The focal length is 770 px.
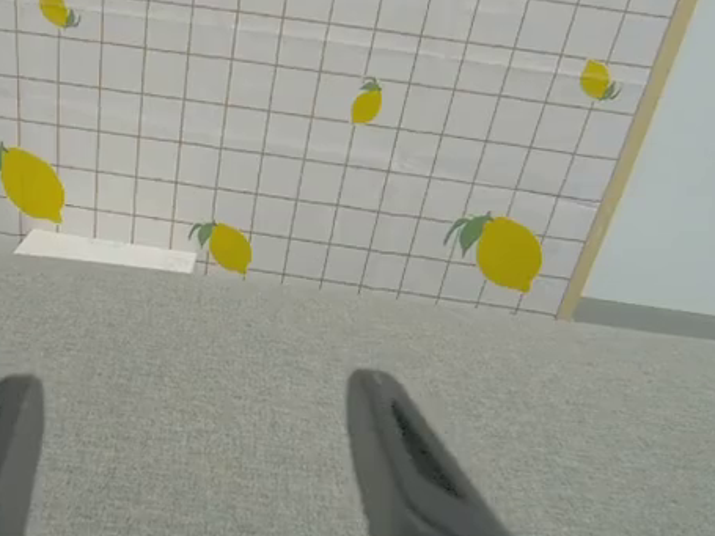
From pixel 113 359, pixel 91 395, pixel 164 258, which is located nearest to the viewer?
pixel 91 395

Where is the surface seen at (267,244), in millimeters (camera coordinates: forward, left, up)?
(975, 113, 31)

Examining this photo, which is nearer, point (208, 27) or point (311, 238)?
point (208, 27)

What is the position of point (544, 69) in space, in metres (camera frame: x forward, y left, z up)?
(0.915, -0.191, 0.210)

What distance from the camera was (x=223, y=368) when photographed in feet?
1.153

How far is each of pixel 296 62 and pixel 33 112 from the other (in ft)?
1.023

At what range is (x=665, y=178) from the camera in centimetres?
119.1

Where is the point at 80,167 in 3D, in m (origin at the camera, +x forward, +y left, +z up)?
(0.909, 0.335, 0.128)

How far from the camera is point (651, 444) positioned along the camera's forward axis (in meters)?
0.371

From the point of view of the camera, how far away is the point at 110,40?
0.850m

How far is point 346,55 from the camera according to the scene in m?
0.886

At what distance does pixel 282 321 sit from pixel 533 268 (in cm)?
65.2

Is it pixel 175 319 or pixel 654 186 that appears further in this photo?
pixel 654 186

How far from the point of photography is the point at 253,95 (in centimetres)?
89.4

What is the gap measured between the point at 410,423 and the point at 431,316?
35.8cm

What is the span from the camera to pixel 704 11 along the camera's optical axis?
1096mm

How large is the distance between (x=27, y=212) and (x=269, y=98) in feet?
1.105

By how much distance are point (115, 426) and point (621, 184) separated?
31.55 inches

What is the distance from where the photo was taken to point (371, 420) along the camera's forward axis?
0.336 feet

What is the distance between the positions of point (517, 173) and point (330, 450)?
70.0 cm

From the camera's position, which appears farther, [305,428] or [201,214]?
[201,214]

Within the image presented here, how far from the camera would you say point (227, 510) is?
0.268 metres

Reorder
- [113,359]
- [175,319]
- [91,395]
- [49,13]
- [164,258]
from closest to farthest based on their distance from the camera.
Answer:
[91,395] < [113,359] < [175,319] < [49,13] < [164,258]
